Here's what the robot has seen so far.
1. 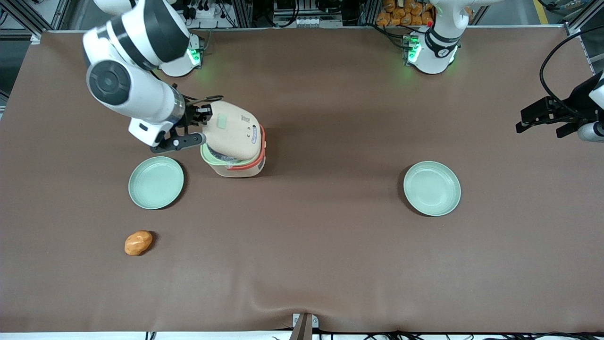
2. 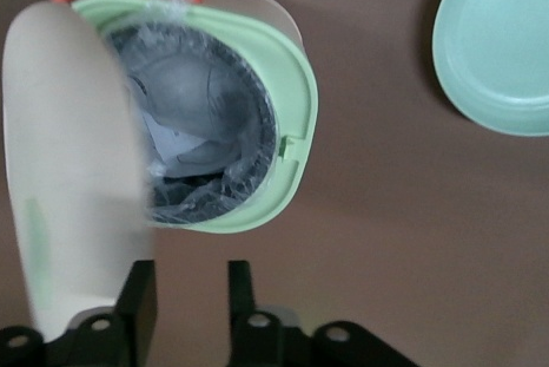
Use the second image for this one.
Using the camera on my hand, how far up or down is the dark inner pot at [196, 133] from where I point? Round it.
Shift 1 inch up to line up.
